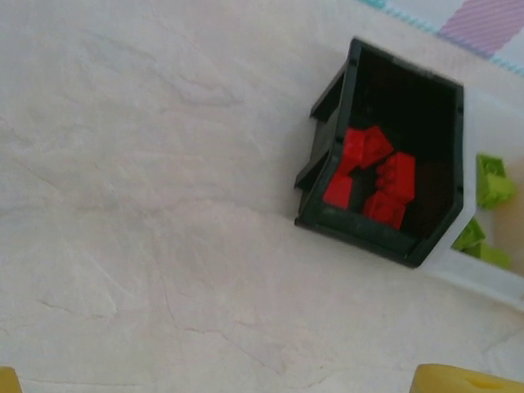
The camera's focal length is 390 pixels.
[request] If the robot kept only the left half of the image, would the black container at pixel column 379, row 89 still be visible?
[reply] No.
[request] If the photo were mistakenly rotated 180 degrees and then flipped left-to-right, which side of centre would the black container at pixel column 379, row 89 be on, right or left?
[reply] Right.
